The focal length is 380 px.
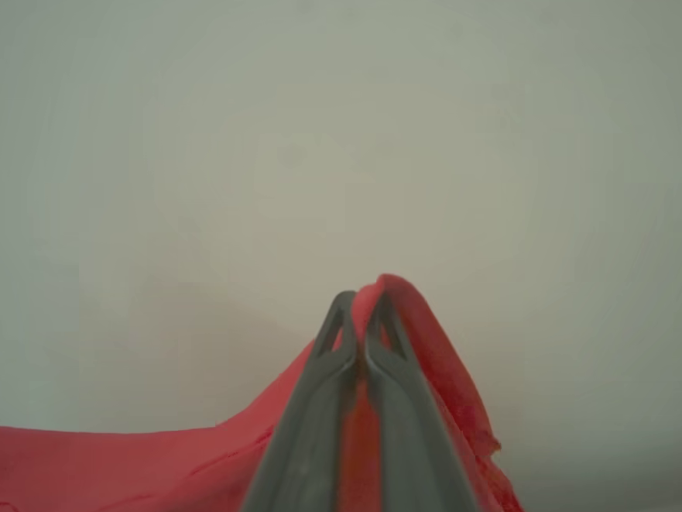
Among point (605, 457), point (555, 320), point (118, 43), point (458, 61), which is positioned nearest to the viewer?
point (458, 61)

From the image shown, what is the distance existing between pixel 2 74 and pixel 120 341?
260 millimetres

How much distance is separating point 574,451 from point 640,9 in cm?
42.6

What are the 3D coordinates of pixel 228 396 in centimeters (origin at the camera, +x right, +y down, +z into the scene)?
(-11.7, 14.8, 39.7)

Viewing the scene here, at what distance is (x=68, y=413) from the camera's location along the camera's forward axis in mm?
463

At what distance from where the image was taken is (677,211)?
0.824ft

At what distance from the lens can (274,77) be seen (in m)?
0.300

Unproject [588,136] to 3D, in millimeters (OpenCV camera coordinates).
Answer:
(173, -84, 255)

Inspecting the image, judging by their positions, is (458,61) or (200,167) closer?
(458,61)

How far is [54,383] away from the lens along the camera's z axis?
0.453 m

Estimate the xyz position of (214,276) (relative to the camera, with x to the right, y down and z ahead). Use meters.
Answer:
(-0.115, 0.020, 0.360)

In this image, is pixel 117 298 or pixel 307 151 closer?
pixel 307 151

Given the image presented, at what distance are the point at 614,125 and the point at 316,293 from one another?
0.852 ft

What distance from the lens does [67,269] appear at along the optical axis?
15.71 inches

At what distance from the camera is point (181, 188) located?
13.52 inches

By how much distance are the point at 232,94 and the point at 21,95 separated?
0.664 feet

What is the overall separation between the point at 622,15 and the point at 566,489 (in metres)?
0.494

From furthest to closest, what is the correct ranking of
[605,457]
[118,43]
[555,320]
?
[605,457], [118,43], [555,320]

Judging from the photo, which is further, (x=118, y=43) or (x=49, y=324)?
(x=49, y=324)

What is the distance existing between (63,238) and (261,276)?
0.204m

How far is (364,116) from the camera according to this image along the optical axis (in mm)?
291

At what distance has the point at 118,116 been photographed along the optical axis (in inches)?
13.41

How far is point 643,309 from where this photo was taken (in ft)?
0.905
